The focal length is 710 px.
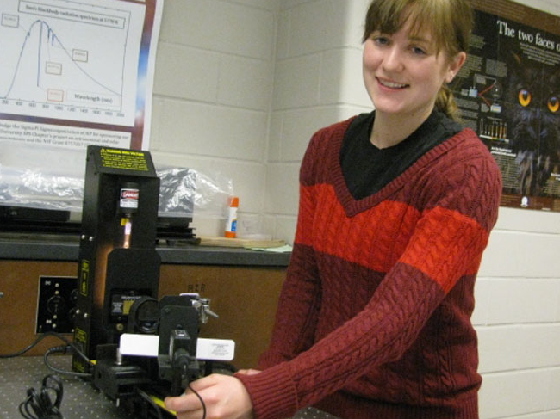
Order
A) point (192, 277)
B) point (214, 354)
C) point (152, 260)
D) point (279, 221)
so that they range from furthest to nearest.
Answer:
point (279, 221), point (192, 277), point (152, 260), point (214, 354)

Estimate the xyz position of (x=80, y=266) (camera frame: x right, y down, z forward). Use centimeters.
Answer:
(-39, 11, 140)

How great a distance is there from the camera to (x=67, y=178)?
71.7 inches

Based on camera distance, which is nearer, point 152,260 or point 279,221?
point 152,260

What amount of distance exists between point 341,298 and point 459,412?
293 millimetres

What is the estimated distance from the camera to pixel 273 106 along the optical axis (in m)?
2.34

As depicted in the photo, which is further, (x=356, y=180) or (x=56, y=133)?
(x=56, y=133)

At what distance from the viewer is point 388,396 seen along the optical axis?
4.07 ft

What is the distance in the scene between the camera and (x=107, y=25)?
2053 mm

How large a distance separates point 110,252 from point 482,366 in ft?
5.10

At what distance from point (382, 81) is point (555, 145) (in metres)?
1.55

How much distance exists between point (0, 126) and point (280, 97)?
33.8 inches

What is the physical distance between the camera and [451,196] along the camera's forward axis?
44.4 inches

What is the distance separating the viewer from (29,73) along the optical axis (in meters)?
1.96

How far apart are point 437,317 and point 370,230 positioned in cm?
19

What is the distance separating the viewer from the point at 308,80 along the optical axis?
219cm

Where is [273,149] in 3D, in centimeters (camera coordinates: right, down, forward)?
(-2, -20, 232)

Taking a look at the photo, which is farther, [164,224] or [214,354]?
[164,224]

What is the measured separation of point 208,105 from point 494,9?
1009 mm

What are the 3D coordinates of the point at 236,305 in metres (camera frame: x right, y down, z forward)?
(-0.12, 0.26, 1.89)

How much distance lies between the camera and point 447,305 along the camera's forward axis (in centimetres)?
122

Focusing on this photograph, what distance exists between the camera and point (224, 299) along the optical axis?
1866mm

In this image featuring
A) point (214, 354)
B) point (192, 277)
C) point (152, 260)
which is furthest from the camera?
point (192, 277)
